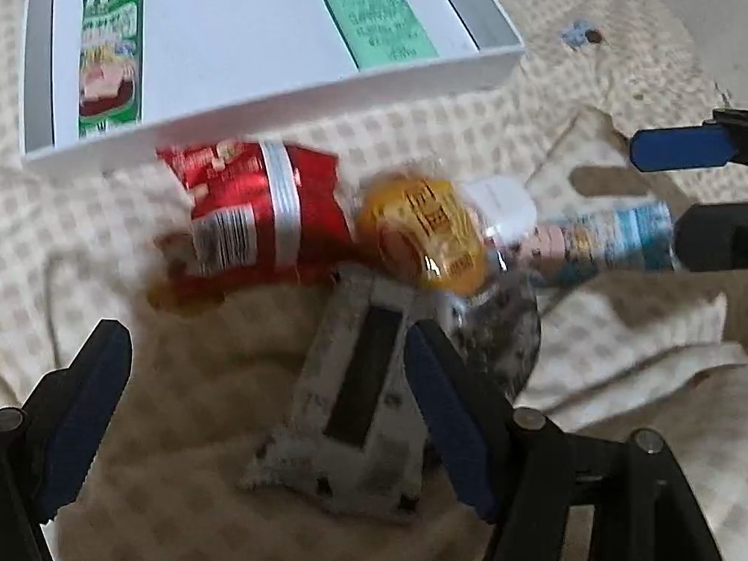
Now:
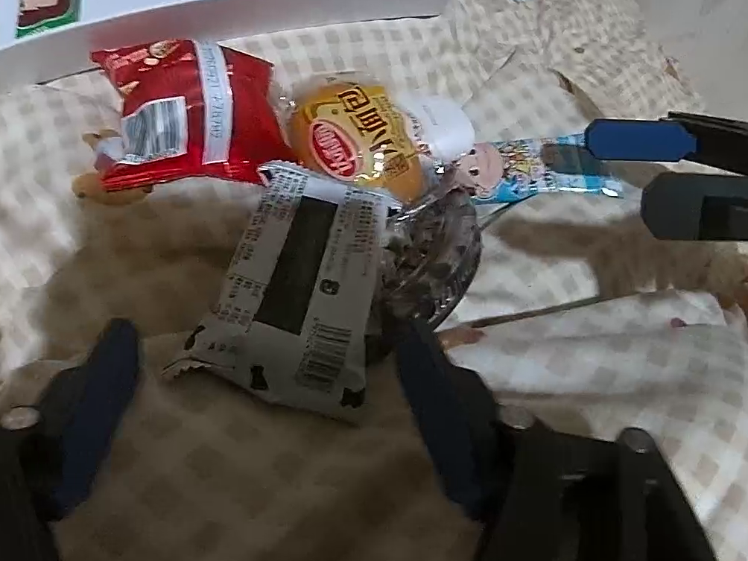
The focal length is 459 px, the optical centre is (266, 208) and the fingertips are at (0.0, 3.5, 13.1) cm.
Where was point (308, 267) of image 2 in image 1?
[373, 382]
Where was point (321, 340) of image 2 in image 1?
[383, 454]
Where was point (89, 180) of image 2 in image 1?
[163, 291]
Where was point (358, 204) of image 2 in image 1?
[424, 307]
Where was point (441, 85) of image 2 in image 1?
[504, 160]
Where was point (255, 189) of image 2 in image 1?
[324, 294]
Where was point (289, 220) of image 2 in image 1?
[356, 330]
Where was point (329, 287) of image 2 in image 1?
[393, 400]
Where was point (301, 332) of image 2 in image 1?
[365, 446]
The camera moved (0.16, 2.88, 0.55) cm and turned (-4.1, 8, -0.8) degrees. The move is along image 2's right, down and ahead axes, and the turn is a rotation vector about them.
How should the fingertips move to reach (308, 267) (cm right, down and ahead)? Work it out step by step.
Match in image 1: (373, 382)
Lens distortion: too large to triangulate
Depth ≈ 14.7 cm
Right of the camera = (x − centre x) × depth / focal length = (308 − 266) × 14.7 / 459 = 1.3 cm
Down from the camera = (y − centre y) × depth / focal length = (267 − 208) × 14.7 / 459 = 1.9 cm
From the fingertips = (right, down, depth) − fingertips = (1.3, 1.9, 14.7) − (0.0, 3.5, 13.1) = (1.3, -1.6, 1.6) cm
Is that point where the fingertips would close? no
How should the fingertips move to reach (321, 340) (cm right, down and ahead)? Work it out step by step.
Match in image 1: (383, 454)
Lens distortion: too large to triangulate
Depth ≈ 12.8 cm
Right of the camera = (x − centre x) × depth / focal length = (321 − 266) × 12.8 / 459 = 1.5 cm
Down from the camera = (y − centre y) × depth / focal length = (340 − 208) × 12.8 / 459 = 3.7 cm
From the fingertips = (right, down, depth) − fingertips = (1.5, 3.7, 12.8) − (0.0, 3.5, 13.1) = (1.5, 0.2, -0.3) cm
Is that point where the fingertips would close? yes
